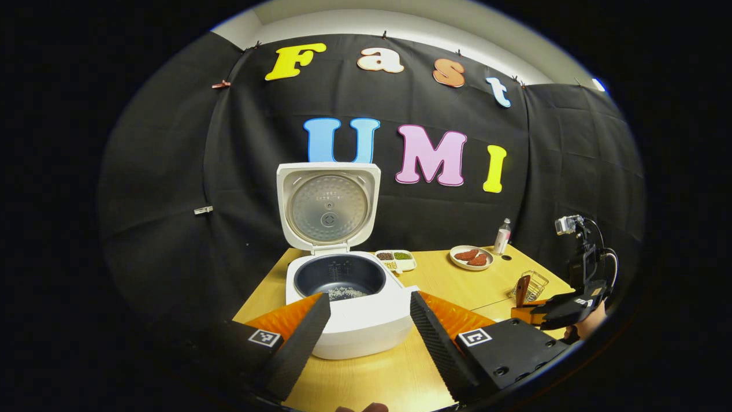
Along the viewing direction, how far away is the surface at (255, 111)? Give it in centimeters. 64.9
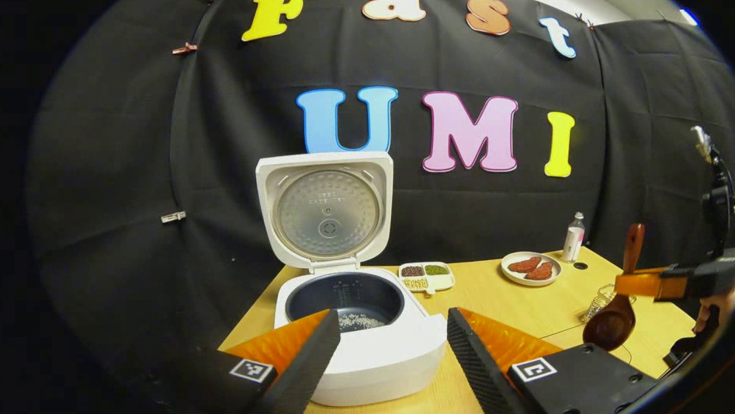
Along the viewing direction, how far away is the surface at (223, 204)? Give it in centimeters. 81.9
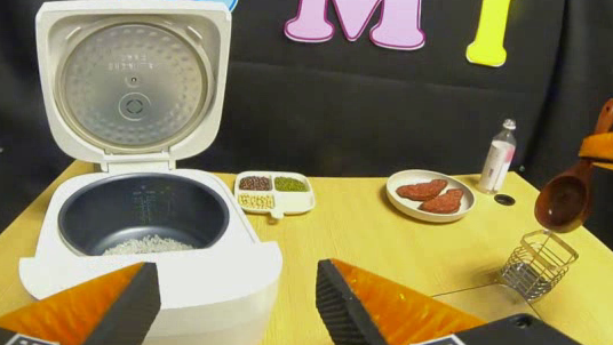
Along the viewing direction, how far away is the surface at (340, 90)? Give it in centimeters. 84.1
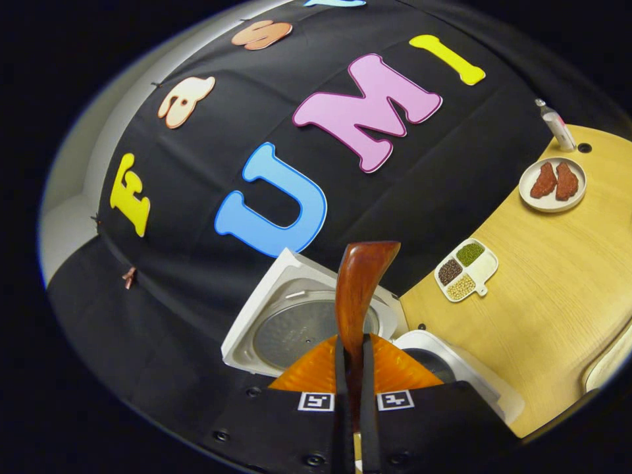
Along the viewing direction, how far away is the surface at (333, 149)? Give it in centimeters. 51.5
